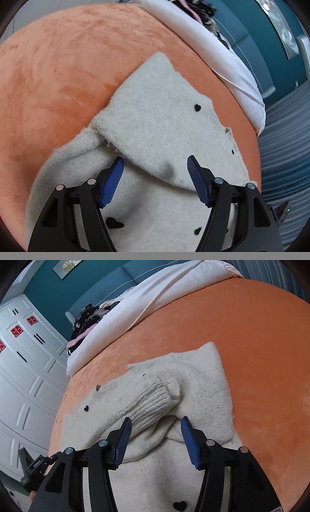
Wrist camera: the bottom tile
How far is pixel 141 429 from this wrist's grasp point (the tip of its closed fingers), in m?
0.04

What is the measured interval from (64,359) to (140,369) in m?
1.74

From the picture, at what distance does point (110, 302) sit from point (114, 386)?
3.889 ft

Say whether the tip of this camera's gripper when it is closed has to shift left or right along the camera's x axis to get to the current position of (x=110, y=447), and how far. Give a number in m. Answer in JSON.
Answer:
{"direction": "left", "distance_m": 0.034}

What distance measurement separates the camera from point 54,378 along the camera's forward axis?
3.671 ft

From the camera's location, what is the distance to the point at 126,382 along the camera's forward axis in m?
0.30

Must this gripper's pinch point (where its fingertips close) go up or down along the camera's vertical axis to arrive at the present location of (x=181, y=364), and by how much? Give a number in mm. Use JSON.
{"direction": "up", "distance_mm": 80}

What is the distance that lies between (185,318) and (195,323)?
6.9 centimetres

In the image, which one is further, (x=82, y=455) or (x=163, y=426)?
(x=163, y=426)

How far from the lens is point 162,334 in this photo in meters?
0.37

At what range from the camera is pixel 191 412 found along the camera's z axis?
5.47 inches

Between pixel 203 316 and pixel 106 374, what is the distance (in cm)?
40.1

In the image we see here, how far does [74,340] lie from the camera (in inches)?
27.52

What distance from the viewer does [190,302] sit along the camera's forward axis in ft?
1.49

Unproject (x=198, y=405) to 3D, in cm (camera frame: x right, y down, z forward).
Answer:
(5.2, 1.8, 13.9)

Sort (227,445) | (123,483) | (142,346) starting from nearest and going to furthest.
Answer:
1. (227,445)
2. (123,483)
3. (142,346)

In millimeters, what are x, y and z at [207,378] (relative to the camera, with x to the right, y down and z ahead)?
(74, -18, 160)

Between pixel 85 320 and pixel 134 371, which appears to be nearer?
pixel 134 371

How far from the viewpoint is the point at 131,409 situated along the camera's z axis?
161 millimetres

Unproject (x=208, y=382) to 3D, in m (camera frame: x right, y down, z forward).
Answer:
(0.073, -0.012, 0.152)

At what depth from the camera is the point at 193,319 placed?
33.6 cm

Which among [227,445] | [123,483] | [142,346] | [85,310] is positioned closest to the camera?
[227,445]

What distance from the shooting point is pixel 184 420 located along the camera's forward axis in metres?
0.11

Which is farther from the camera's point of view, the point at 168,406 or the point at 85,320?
the point at 85,320

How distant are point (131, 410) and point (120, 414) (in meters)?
0.02

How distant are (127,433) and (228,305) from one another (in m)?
0.50

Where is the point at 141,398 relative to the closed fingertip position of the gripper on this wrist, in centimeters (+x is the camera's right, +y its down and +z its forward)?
(-1.9, -2.7, 2.9)
